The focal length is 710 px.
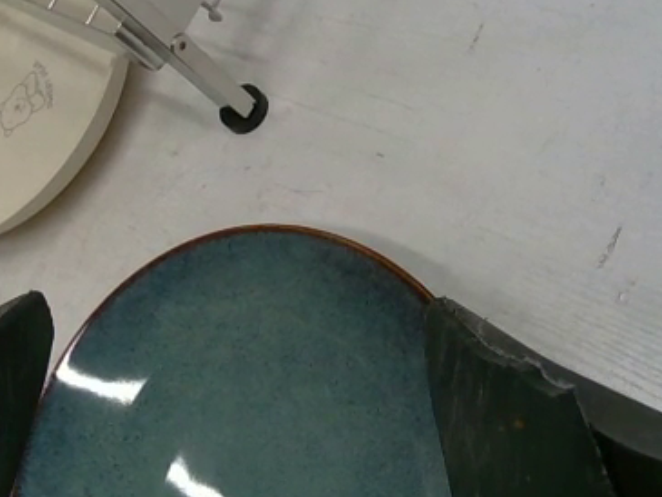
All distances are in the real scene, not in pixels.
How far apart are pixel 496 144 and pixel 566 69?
0.038 m

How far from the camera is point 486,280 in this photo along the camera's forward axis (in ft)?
0.856

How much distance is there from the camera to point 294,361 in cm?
27.3

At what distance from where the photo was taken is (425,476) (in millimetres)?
235

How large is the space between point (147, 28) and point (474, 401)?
0.682 ft

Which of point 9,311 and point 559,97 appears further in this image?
point 559,97

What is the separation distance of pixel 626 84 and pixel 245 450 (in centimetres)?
19.4

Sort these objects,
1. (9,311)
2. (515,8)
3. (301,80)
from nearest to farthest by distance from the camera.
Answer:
1. (9,311)
2. (515,8)
3. (301,80)

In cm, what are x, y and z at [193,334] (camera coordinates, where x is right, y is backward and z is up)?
(-5.8, -29.3, -3.6)

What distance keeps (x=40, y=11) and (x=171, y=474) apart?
0.219 meters

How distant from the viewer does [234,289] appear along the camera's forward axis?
0.938 feet

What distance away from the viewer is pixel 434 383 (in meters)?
0.147

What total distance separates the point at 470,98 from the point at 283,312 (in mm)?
113

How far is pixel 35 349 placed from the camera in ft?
0.450

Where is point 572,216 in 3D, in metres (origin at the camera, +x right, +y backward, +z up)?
(0.083, -0.255, 0.011)

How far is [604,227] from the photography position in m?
0.249

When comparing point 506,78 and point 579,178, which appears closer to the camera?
point 579,178

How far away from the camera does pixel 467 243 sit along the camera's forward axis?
0.268m

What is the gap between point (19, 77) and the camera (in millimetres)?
429

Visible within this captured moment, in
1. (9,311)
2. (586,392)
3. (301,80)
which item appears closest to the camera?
(586,392)

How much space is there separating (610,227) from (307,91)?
146mm

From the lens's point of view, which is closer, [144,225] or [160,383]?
[160,383]

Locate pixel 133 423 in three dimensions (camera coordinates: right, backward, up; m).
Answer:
(-0.084, -0.295, -0.074)
